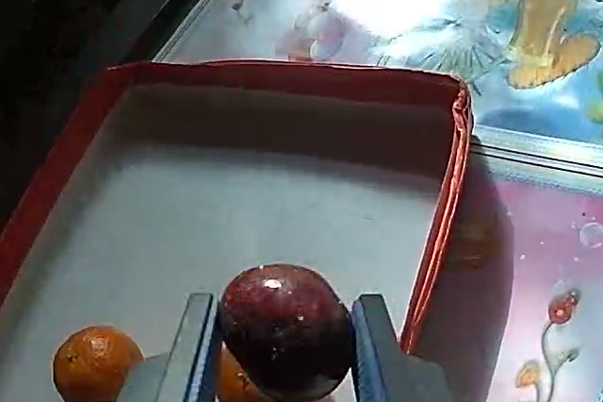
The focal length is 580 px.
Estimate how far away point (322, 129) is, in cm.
24.6
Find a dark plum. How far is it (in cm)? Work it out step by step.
Pixel: (285, 323)
Opposite edges: (239, 363), (338, 297)
Size in pixels = √((338 - 239)² + (363 - 297)²) = 119 px
Real size ≈ 2.4 cm
Distance from the camera = focal length × real size / size in pixels = 580 × 2.4 / 119 = 11.7 cm
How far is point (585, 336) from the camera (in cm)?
16.0
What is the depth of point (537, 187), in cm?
19.6
